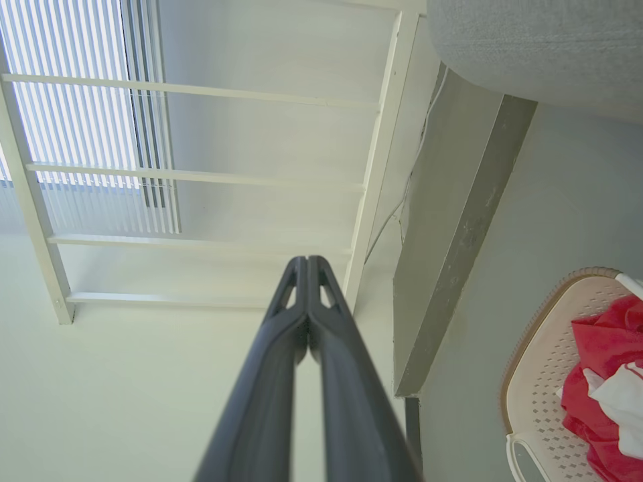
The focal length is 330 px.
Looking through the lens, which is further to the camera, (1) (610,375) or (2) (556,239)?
(2) (556,239)

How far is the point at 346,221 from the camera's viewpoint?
108.3 centimetres

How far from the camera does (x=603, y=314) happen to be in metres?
0.408

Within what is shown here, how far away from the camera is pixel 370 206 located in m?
0.855

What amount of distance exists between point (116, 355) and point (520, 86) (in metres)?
1.101

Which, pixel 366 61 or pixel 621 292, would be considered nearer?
pixel 621 292

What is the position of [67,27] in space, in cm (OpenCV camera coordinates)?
(-54.8, -46.4, 64.5)

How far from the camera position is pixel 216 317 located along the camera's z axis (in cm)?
99.7

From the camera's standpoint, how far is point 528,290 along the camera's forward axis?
2.090 feet

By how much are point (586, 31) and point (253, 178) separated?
67.8 cm

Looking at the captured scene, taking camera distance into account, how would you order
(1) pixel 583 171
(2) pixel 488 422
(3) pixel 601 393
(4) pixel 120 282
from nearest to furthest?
(3) pixel 601 393 → (1) pixel 583 171 → (2) pixel 488 422 → (4) pixel 120 282

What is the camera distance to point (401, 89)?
727 millimetres

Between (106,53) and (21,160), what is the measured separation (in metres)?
0.321

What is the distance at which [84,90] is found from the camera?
69.7 centimetres

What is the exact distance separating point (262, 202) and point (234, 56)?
16.25 inches

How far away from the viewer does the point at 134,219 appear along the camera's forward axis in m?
0.964

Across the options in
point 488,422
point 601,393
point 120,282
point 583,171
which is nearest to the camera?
point 601,393

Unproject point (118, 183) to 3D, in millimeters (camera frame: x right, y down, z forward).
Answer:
(-575, -162, 882)

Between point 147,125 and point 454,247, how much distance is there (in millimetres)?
785

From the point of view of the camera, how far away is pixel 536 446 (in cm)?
45.7

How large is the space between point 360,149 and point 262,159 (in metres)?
0.281

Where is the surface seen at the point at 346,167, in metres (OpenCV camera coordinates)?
(0.074, -0.218, 0.974)

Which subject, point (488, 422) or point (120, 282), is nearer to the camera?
point (488, 422)
